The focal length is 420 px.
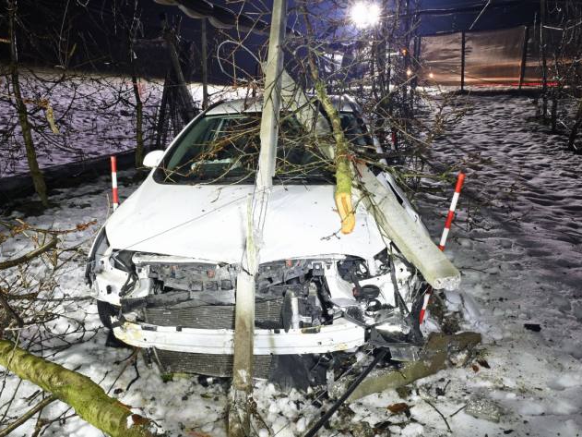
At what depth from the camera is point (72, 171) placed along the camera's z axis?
7978 millimetres

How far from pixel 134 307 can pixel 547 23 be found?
15989 mm

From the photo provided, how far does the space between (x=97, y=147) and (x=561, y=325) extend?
34.2 feet

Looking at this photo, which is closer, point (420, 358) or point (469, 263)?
point (420, 358)

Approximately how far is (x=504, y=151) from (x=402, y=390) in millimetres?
8490

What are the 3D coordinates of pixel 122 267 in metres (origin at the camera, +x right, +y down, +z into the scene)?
(-1.15, 0.33, 2.84)

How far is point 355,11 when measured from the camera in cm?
463

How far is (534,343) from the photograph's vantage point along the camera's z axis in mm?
3364

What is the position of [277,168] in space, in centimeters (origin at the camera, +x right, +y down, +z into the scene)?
(-11, -39, 333)

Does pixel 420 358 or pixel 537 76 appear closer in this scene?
pixel 420 358

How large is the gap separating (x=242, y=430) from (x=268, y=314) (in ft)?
2.29

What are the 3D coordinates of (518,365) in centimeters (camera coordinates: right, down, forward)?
(164, 106, 311)

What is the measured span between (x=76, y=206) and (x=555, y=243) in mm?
6551

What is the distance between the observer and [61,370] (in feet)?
7.59

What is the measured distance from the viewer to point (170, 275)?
2.84 metres

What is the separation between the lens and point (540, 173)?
8166mm

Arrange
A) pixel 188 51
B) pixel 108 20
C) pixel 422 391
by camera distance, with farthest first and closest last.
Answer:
pixel 108 20 → pixel 188 51 → pixel 422 391

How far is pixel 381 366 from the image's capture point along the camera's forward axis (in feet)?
9.69

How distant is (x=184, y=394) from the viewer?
281cm

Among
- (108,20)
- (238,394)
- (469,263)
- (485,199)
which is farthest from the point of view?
(108,20)

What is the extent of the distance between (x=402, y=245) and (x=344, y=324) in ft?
2.05

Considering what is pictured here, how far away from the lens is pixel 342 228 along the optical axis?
2763 millimetres

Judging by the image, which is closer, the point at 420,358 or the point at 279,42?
the point at 279,42
